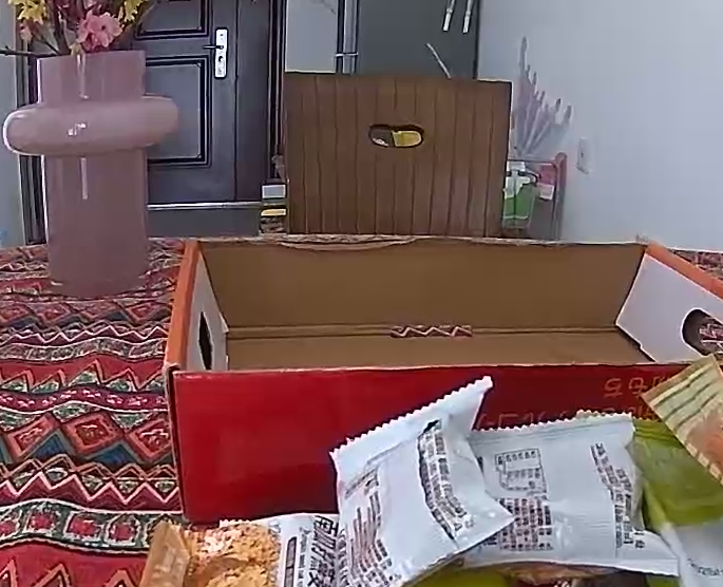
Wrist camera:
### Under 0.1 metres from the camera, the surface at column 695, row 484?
no

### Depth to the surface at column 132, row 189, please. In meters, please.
In this image, the depth of the surface at column 132, row 189 is roughly 0.63 metres.

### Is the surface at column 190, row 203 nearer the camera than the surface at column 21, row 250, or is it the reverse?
The nearer to the camera, of the surface at column 190, row 203 and the surface at column 21, row 250, is the surface at column 21, row 250.

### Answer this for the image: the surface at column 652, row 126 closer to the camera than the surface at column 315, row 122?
no

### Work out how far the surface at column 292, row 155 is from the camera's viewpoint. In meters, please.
The depth of the surface at column 292, row 155 is 1.35 metres.

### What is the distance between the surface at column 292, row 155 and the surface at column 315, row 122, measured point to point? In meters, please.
Straight-line distance, the surface at column 292, row 155 to the surface at column 315, row 122: 0.07 metres.

